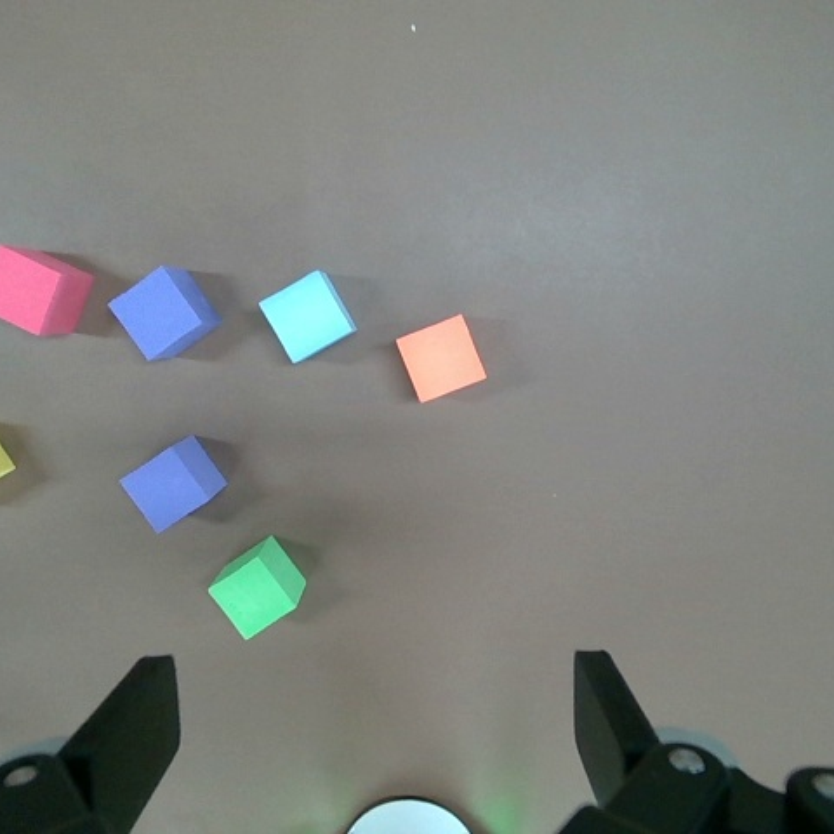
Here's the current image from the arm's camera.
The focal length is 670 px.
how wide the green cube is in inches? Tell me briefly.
Best guess: 3.1 inches.
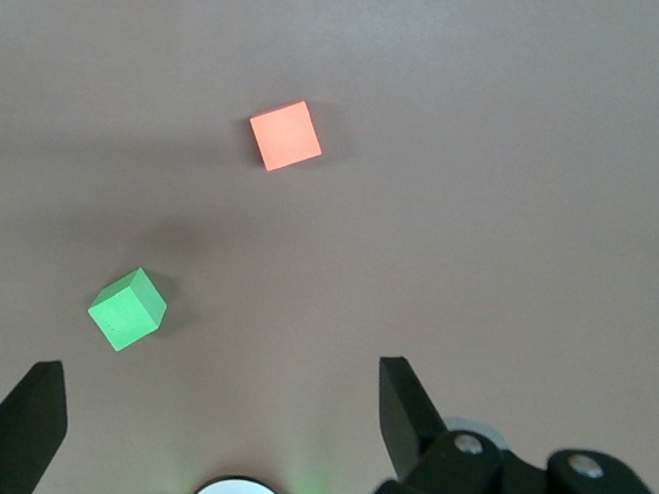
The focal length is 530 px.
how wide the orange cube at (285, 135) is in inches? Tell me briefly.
Best guess: 2.5 inches.
